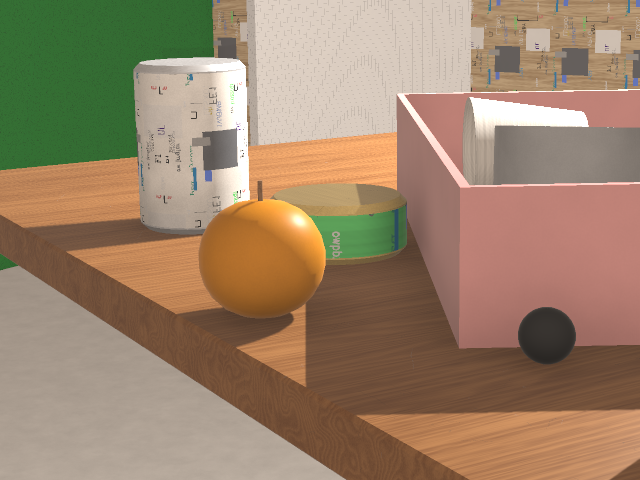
### i need the depth for point 469,161
93.3 cm

### Estimate the distance between the camera and the ball located at 546,335.
55.3 cm

### How far is the can located at 353,219 from me, looking through this camera?
74.5 cm

### If I'm looking through this camera, how far away is point 202,304?
67.4 cm

